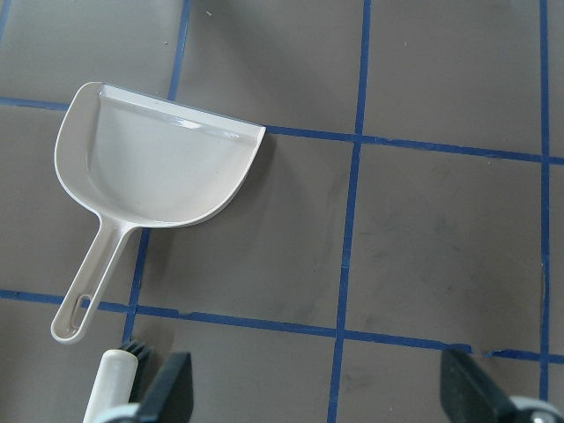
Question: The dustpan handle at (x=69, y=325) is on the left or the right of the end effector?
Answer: left

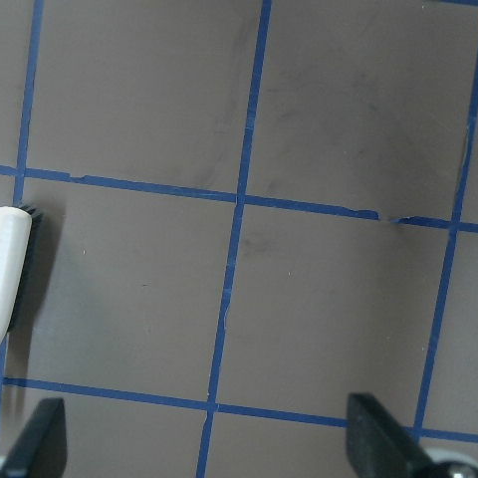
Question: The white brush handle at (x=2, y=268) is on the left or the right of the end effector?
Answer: left

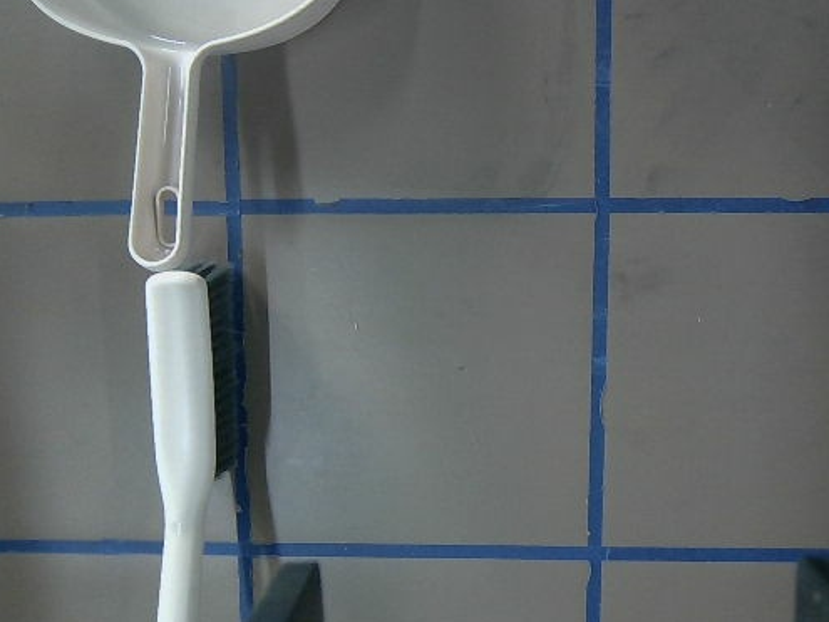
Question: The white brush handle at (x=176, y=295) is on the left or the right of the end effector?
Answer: left

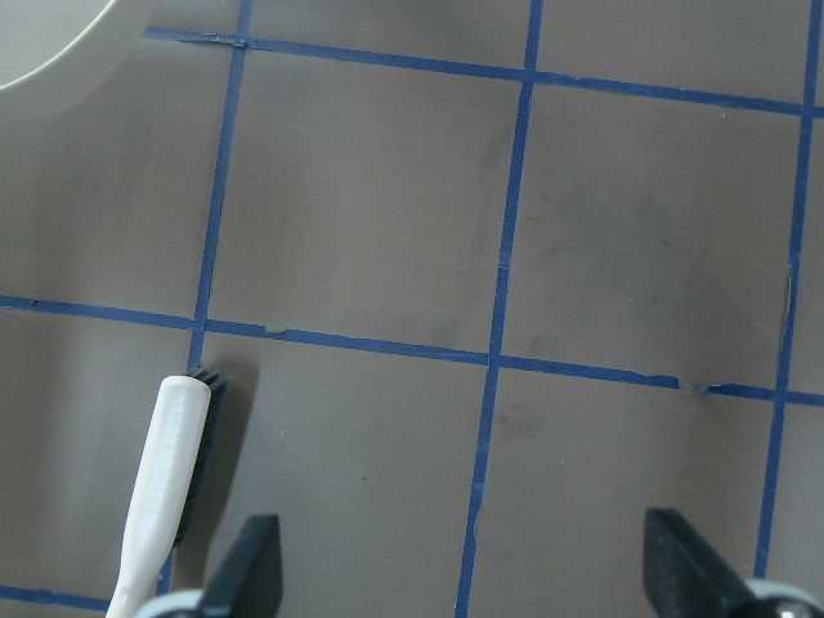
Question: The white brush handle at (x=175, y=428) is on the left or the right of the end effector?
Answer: left

